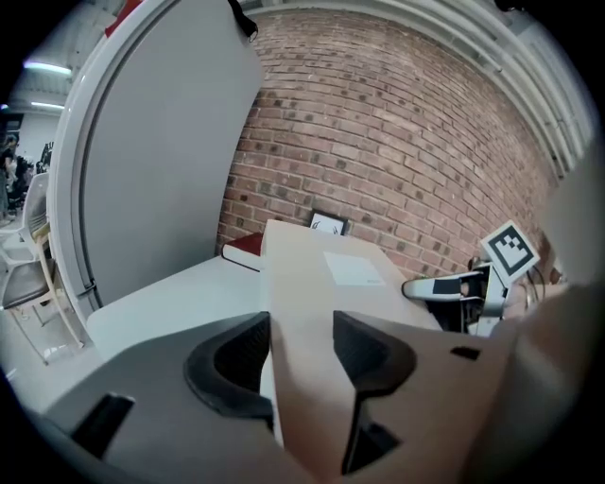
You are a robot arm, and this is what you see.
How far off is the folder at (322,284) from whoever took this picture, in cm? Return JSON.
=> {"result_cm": 13.0}
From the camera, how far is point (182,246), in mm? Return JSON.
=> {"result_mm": 414}
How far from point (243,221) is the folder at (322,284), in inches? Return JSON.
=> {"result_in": 23.7}
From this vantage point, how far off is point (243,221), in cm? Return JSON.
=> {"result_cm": 63.8}
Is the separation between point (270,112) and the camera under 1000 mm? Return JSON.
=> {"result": true}
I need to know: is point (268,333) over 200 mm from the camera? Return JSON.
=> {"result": false}
